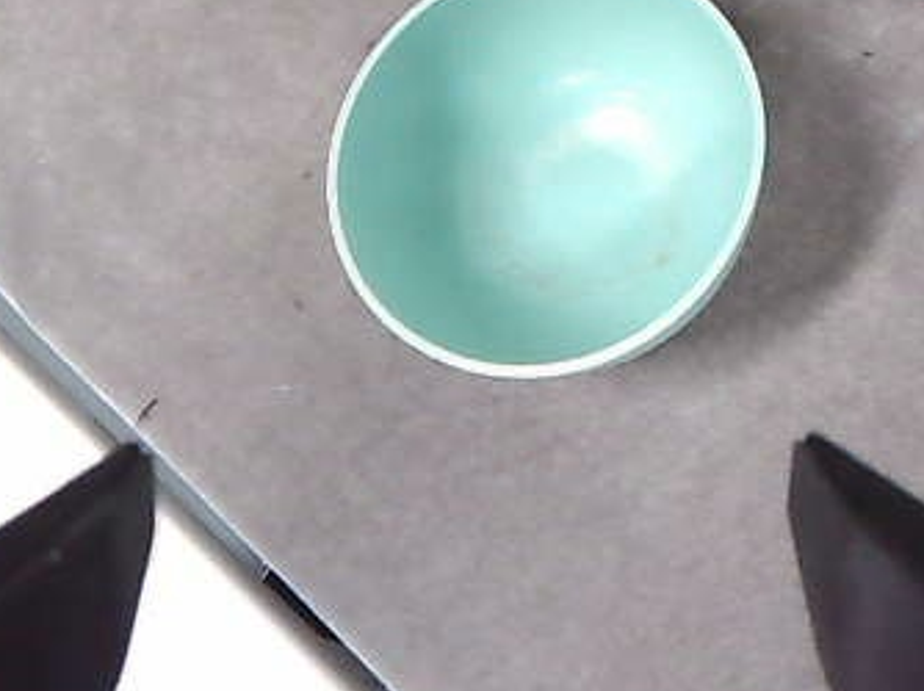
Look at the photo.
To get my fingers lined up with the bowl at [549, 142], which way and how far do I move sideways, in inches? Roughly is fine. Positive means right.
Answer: +1
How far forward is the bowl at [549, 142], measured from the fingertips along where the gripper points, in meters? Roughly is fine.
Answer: 0.26
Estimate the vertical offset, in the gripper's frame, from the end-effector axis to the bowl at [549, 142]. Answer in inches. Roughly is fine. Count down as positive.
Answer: +2
